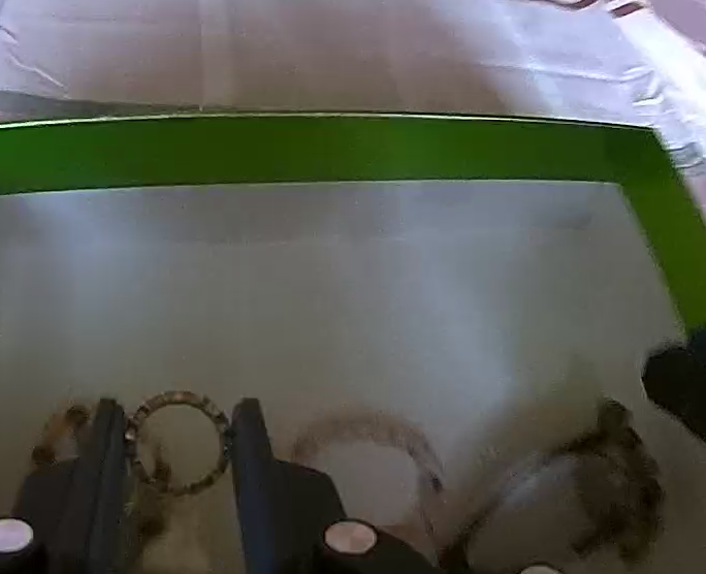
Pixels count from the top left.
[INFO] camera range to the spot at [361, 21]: 36.2 cm
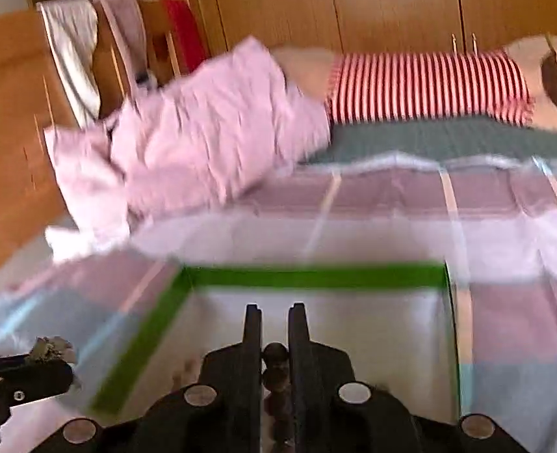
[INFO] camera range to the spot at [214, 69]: 81.6 cm
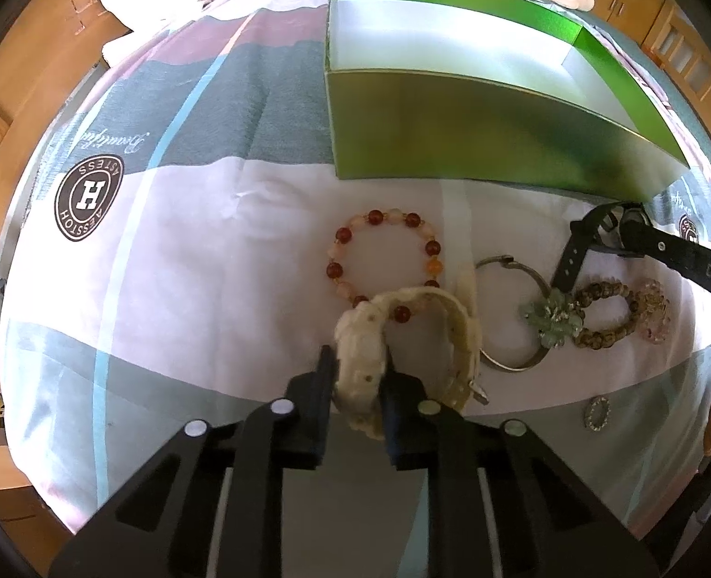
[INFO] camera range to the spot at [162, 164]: 15.6 cm
